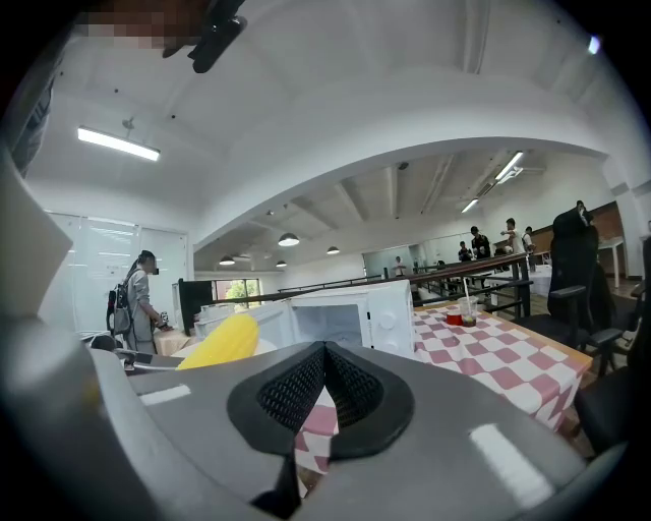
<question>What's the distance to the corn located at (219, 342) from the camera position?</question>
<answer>Estimated at 13.1 centimeters.</answer>
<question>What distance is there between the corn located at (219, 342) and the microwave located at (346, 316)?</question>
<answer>Straight line: 64.3 centimeters.</answer>
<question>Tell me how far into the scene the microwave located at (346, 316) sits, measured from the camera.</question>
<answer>It's about 71.4 centimeters away.</answer>
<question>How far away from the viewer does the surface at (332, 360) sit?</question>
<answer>It's roughly 9.4 centimeters from the lens.</answer>
